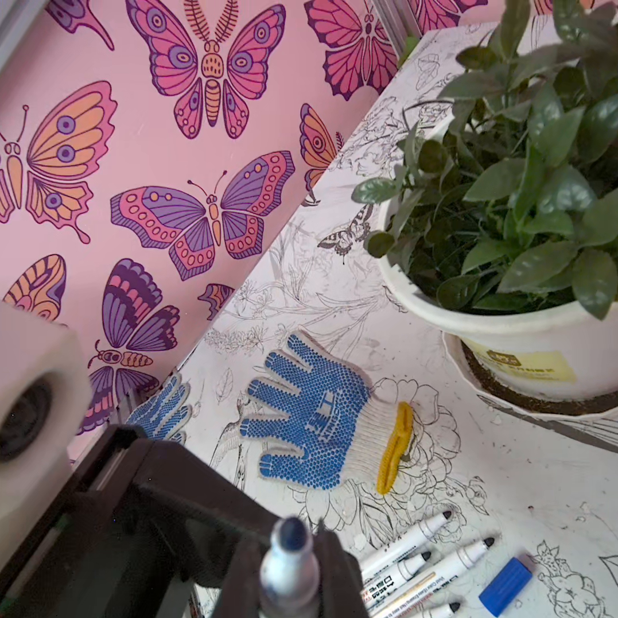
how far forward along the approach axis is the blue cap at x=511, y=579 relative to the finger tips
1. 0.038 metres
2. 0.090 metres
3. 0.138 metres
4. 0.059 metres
2.

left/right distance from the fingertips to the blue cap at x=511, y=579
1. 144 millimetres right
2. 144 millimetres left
1.

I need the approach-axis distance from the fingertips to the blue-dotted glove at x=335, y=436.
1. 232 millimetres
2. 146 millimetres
1.

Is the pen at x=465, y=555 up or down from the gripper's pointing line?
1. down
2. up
1.

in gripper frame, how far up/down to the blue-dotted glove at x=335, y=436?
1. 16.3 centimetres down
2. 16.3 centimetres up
1.

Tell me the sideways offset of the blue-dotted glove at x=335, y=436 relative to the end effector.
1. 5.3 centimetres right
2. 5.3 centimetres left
1.

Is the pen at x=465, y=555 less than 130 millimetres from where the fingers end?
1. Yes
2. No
2.

